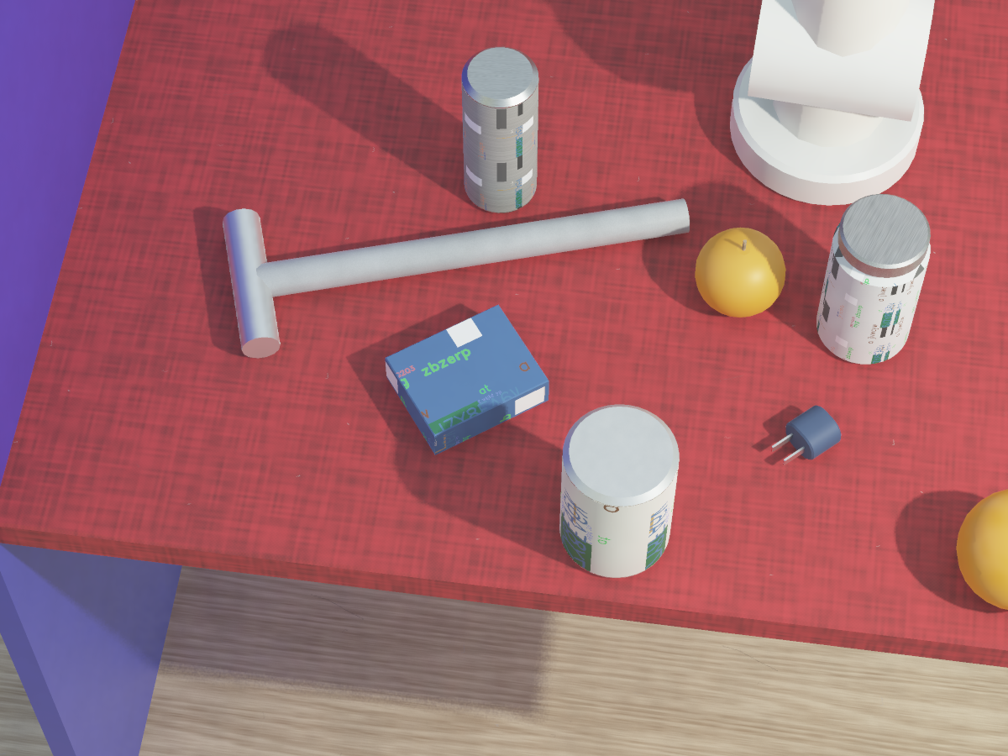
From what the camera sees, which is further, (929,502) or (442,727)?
(442,727)

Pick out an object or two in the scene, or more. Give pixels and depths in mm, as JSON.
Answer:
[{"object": "hammer", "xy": [416, 257], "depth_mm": 1695}, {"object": "plug", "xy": [811, 433], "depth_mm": 1620}]

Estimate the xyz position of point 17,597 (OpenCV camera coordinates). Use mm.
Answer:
(-347, 156, 1705)

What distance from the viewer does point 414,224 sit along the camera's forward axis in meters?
1.738

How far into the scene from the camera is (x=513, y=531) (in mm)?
1609

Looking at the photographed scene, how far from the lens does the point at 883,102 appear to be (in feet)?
5.425

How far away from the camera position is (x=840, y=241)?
1.587 meters

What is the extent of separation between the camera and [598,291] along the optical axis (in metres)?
1.708

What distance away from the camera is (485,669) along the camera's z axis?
7.324 ft

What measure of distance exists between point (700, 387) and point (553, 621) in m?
0.638

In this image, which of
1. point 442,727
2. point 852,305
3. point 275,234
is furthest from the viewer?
point 442,727

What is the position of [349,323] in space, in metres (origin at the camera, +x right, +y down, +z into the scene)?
(-0.109, -0.038, 1.694)

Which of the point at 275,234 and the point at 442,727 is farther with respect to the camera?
the point at 442,727

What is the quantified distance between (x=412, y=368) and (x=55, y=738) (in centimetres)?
49.9

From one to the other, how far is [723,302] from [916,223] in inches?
5.95

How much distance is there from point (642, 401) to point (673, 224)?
13.8cm

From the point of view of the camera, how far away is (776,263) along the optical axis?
166.1cm

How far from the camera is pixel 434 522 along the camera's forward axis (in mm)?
1613
